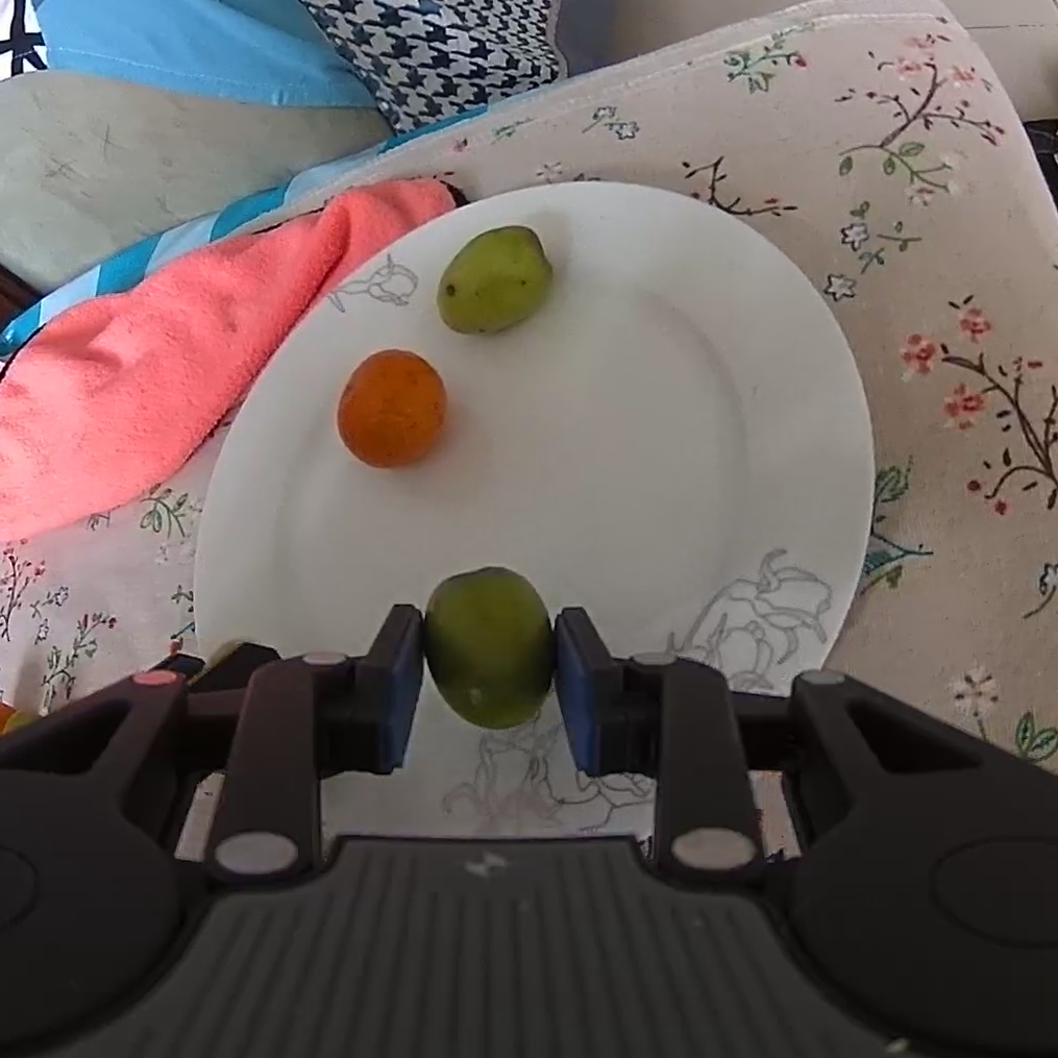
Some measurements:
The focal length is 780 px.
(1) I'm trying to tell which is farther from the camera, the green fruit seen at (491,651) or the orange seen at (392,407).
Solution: orange
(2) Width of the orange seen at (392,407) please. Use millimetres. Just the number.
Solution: 31
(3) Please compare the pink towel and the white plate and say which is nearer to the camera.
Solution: white plate
